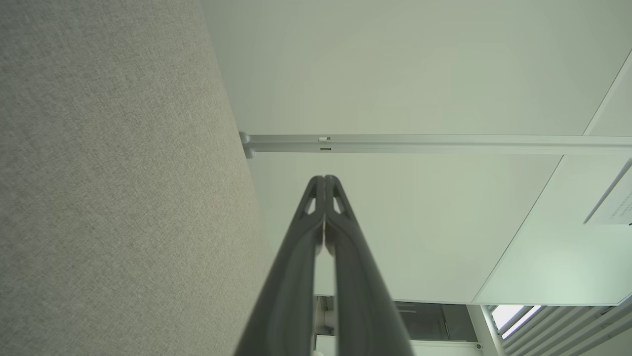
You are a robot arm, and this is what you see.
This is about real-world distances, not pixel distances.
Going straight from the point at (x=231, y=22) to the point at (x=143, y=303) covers 57.8 cm.
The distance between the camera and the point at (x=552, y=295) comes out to 111.0 cm.
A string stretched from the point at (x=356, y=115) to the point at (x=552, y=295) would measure 135.4 cm.
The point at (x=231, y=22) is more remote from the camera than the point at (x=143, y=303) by 34.5 cm.
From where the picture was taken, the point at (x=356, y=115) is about 65.0 cm away.
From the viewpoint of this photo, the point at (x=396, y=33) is 53.5 cm away.
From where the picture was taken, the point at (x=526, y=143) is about 61.2 cm away.
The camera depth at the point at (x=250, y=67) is 61.1 cm.
